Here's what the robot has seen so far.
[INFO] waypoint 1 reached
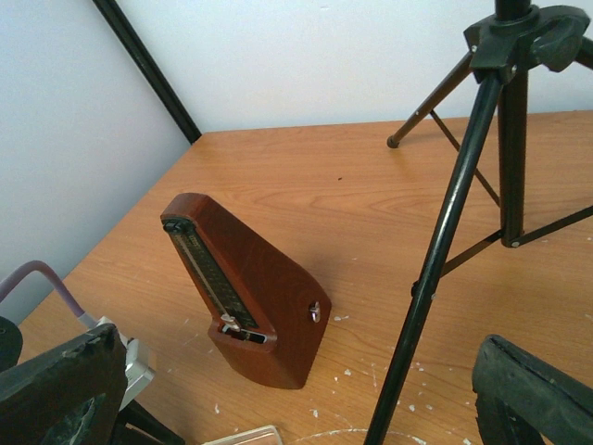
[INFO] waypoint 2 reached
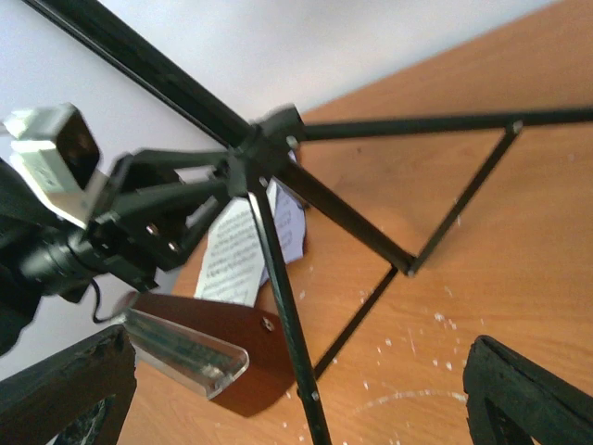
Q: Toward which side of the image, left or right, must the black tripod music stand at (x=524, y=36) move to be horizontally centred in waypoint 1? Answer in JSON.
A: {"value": "left"}
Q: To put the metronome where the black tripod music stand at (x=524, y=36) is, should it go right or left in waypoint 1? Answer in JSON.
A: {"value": "right"}
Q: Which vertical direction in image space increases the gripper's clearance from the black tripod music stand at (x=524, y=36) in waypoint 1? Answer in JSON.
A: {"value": "down"}
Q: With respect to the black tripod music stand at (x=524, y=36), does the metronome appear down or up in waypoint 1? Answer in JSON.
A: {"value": "down"}
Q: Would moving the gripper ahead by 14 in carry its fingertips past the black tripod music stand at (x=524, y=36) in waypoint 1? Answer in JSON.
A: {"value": true}
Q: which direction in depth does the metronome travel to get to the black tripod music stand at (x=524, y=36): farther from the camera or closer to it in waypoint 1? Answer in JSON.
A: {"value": "closer"}
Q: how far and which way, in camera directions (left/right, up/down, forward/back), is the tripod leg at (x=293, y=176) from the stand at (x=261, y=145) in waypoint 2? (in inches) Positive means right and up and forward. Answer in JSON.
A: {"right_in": 0.8, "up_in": -0.6, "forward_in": 0.9}
